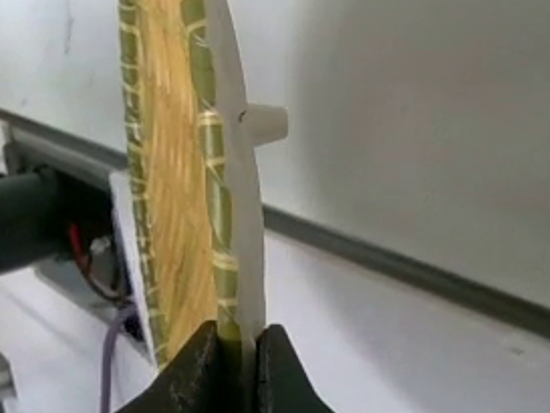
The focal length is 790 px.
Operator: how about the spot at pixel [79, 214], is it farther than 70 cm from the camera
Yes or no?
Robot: no
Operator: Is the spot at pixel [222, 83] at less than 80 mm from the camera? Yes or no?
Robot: no
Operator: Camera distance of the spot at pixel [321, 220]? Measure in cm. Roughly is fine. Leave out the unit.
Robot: 32
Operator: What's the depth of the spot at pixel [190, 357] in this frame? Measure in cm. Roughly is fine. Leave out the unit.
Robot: 12
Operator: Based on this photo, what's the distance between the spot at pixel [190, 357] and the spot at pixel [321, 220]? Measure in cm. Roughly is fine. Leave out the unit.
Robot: 20
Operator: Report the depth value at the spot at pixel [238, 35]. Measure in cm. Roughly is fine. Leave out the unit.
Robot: 34
